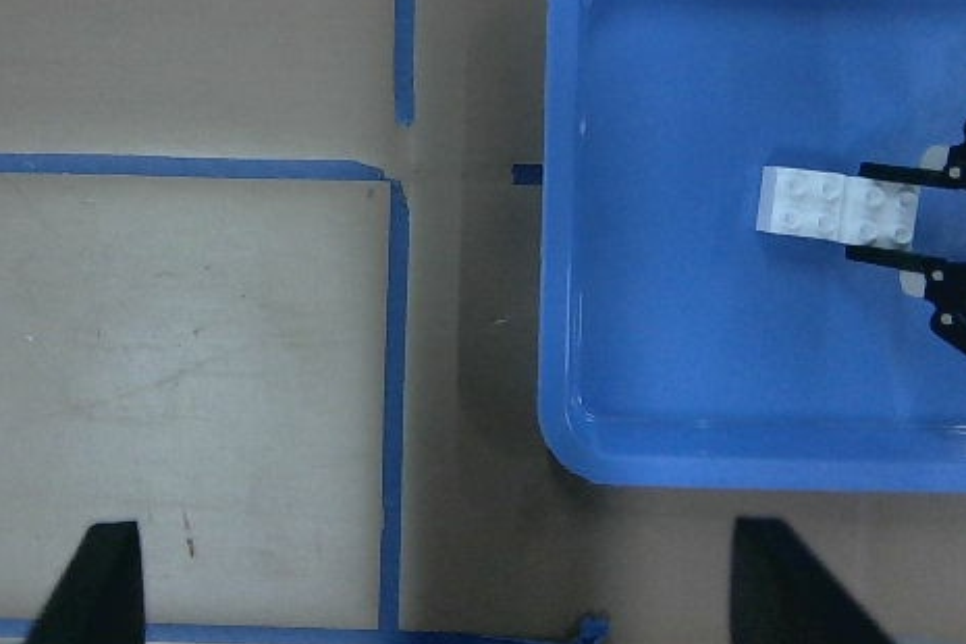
<question>If this photo were mirrored left to right, would the part of the tray at (x=696, y=389) end up on the left half?</question>
<answer>Yes.</answer>
<question>Because of the blocks at (x=821, y=202), which side of the frame is the safe lane, left or right?</question>
<answer>Left.</answer>
<question>Would you need to add to the tray at (x=696, y=389)'s x-coordinate to reach the centre's x?</question>
<answer>No.</answer>
